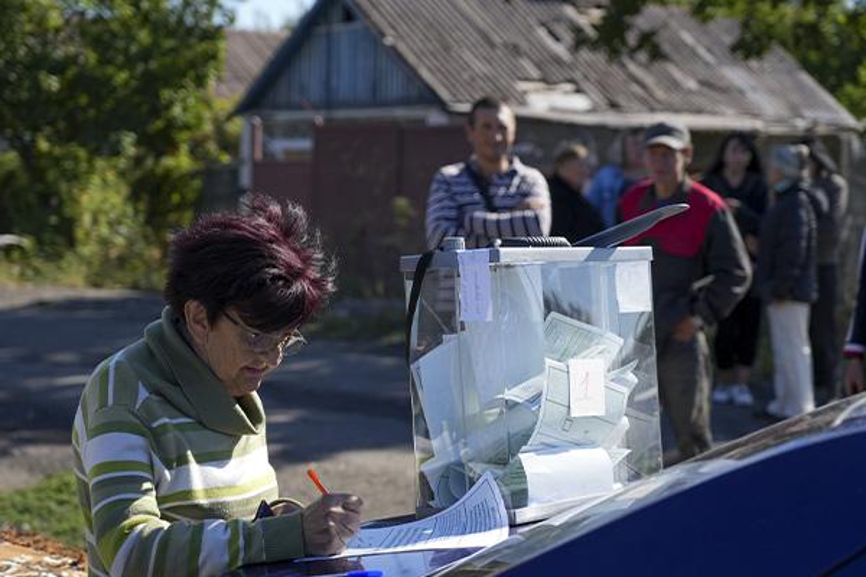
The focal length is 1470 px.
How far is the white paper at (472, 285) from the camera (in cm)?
318.6
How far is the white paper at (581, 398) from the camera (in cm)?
326.2
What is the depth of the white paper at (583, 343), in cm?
332.4
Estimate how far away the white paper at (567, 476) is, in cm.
318.6
